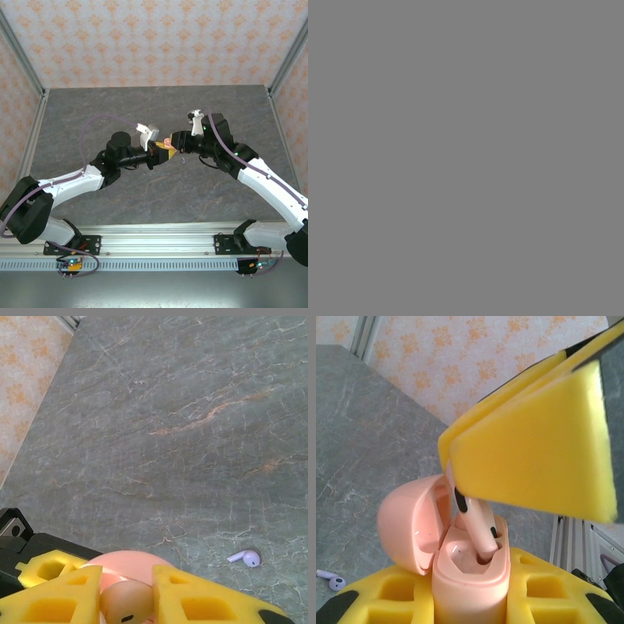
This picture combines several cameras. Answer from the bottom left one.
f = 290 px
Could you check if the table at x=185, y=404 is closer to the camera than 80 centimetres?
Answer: Yes.
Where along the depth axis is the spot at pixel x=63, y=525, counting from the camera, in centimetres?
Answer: The depth is 48.0 centimetres.
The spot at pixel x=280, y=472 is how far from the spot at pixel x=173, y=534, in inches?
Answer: Roughly 5.7 inches in a straight line.
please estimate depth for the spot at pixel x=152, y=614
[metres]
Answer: About 0.090 metres.
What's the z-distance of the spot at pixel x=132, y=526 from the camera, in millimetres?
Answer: Looks like 407 millimetres.
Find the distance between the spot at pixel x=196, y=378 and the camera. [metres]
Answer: Somewhere near 0.452 metres.
